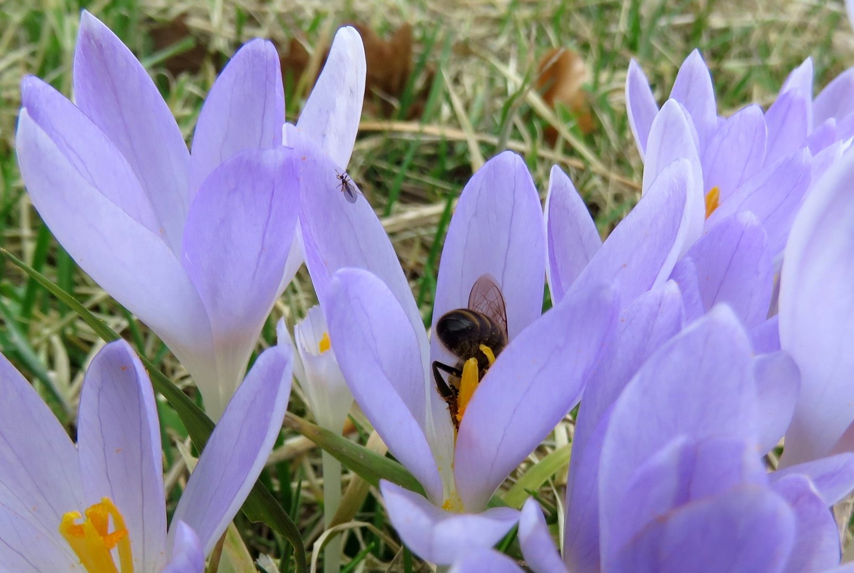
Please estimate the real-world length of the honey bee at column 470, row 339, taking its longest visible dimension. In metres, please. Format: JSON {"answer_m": 0.015}
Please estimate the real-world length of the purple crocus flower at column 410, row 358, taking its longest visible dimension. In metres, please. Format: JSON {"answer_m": 0.040}
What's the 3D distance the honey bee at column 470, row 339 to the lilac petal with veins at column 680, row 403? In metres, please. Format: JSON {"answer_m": 0.034}
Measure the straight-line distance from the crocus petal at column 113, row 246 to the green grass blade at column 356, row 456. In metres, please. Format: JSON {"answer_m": 0.030}
